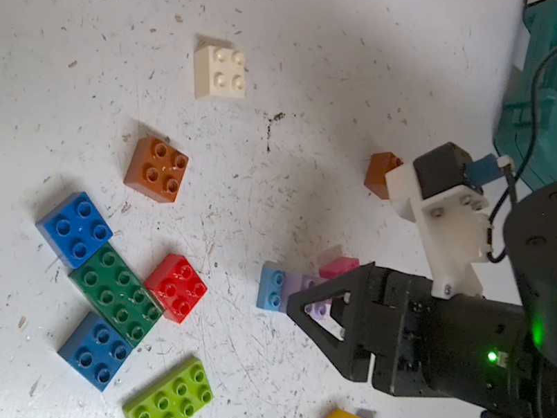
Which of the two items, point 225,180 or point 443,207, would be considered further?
point 225,180

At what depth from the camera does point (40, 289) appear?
0.25 metres

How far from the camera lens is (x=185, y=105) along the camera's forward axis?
0.33m

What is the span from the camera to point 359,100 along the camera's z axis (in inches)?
18.05

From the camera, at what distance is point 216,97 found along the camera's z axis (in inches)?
13.17

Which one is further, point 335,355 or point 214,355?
point 214,355

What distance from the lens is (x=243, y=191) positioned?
36.4 centimetres

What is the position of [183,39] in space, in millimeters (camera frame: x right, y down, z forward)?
(-69, -113, 327)

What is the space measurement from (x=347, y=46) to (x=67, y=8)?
0.26m

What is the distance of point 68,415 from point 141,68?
0.714 ft

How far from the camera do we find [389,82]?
0.49 metres

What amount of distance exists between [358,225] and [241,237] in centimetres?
13.8

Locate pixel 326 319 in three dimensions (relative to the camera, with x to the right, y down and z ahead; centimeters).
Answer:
(3.6, 8.7, 40.0)

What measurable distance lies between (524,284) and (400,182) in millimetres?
131

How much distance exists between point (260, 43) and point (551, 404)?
283mm

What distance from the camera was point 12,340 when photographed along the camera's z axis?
0.24 m

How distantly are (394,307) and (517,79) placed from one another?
486mm

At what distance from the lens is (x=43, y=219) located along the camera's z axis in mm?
251

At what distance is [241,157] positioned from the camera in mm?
362

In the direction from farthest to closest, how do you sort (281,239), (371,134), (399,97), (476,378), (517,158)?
(517,158), (399,97), (371,134), (281,239), (476,378)

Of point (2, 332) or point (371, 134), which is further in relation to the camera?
point (371, 134)

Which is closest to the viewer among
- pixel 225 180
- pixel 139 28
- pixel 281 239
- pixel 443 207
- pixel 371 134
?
pixel 139 28

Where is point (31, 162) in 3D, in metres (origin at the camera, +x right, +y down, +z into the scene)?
(-0.147, -0.026, 0.251)
